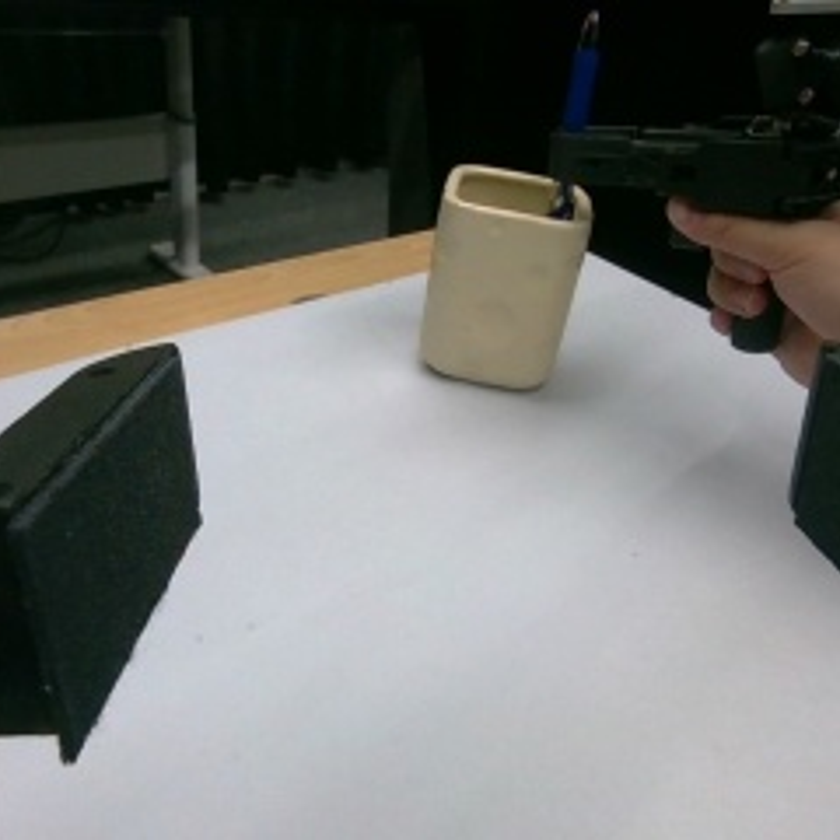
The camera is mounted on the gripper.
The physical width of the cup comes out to 7.8 centimeters.
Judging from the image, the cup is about 12.6 centimeters long.
